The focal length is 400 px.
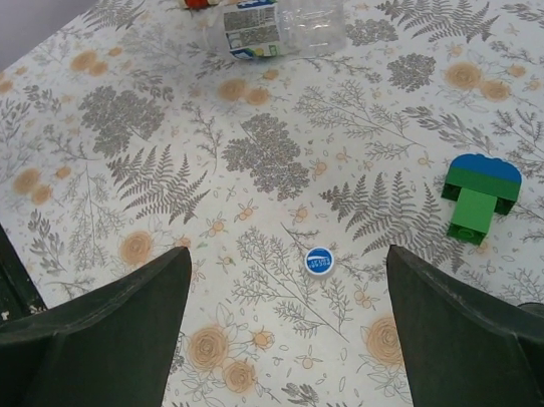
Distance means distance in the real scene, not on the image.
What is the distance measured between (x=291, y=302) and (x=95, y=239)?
25.0 cm

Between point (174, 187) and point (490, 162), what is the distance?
1.127 ft

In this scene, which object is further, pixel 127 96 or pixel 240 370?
pixel 127 96

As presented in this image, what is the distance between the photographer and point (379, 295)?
36.2 centimetres

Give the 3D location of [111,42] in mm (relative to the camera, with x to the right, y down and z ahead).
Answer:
(-257, -259, 644)

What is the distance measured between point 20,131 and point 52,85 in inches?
3.52

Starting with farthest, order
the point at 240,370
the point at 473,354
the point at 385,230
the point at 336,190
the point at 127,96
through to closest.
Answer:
the point at 127,96 > the point at 336,190 > the point at 385,230 > the point at 240,370 > the point at 473,354

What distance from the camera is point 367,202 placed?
40.7 centimetres

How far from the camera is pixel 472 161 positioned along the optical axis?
14.35 inches

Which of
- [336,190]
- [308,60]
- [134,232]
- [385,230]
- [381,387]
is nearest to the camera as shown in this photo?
[381,387]

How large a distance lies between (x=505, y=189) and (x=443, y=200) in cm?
5.9

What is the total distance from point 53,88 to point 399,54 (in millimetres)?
518

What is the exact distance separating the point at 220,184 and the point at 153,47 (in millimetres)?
290

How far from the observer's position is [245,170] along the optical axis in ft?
1.522

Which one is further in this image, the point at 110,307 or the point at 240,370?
the point at 240,370

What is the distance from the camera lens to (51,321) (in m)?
0.081

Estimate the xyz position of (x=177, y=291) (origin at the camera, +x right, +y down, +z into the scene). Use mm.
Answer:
(-32, 29, 134)

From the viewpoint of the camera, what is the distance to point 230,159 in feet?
1.563

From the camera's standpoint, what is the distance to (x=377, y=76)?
48.0 centimetres

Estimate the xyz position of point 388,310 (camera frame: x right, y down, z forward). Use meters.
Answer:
(0.107, 0.097, 0.354)

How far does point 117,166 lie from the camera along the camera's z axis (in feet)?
1.691

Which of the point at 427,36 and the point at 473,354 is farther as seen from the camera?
the point at 427,36

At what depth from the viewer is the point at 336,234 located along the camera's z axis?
400mm
